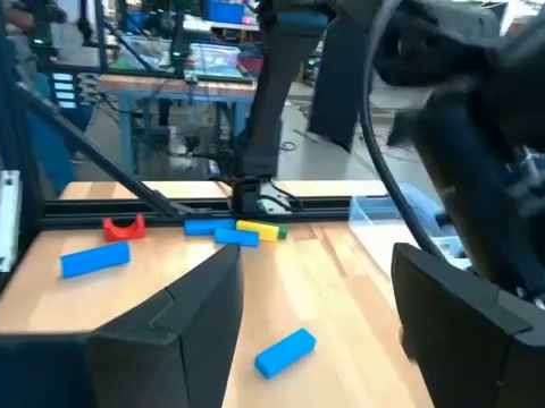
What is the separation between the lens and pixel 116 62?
1.871 m

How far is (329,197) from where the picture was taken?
0.787 meters

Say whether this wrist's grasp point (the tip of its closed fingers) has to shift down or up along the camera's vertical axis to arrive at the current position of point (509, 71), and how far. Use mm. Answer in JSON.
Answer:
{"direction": "up", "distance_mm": 85}

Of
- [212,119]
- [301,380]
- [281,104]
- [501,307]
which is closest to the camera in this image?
[501,307]

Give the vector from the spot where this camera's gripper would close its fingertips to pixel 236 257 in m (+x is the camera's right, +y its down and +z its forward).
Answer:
(-0.022, -0.004, -0.015)

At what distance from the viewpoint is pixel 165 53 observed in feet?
6.445

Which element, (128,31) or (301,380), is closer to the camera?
(301,380)

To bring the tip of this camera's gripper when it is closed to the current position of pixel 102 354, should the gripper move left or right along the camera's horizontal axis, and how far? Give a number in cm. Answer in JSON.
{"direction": "left", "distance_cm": 3.0}

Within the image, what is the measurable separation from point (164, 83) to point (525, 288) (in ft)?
6.022

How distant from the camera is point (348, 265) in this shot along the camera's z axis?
0.613 meters

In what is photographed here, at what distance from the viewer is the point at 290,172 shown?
3120 mm

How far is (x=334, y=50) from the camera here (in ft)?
11.254

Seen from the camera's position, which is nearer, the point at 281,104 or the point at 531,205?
the point at 531,205

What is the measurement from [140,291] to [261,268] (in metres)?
0.183

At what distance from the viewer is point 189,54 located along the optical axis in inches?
77.83

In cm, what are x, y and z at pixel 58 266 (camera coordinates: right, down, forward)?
(-31.2, 9.2, 54.1)

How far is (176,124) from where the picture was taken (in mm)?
3160

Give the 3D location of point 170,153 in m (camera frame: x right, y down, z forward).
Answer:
(-0.770, -0.384, 2.807)

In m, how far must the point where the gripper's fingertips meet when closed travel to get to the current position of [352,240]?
0.592

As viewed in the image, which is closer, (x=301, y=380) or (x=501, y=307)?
(x=501, y=307)

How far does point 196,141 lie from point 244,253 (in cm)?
241.0

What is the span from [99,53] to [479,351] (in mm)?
2111

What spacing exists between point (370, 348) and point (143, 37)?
79.22 inches

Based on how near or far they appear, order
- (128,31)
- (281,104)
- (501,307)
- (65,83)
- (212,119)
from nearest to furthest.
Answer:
(501,307), (281,104), (65,83), (128,31), (212,119)

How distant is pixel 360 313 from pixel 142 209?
1.374 ft

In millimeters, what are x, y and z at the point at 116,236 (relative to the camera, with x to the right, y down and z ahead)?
(-255, 53, 606)

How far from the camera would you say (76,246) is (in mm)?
589
